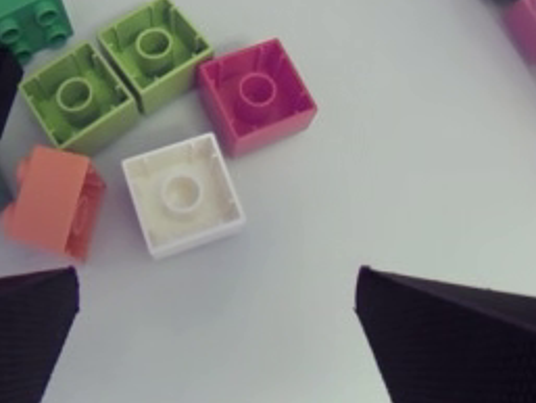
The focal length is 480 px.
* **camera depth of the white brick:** 151 mm.
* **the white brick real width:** 32 mm.
